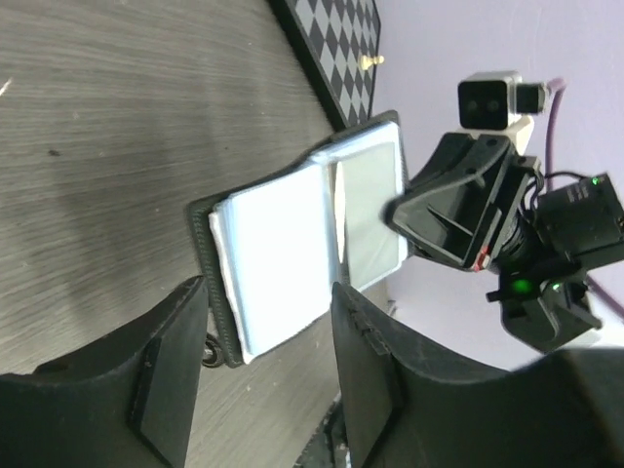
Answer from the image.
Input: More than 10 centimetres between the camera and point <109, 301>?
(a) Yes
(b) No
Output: a
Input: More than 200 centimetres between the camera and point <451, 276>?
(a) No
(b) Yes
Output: a
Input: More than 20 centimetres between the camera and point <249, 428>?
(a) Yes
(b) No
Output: a
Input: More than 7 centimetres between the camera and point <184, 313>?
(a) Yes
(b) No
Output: a
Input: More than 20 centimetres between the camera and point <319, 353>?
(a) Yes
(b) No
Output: a
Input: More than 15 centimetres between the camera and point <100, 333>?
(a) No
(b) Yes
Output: b
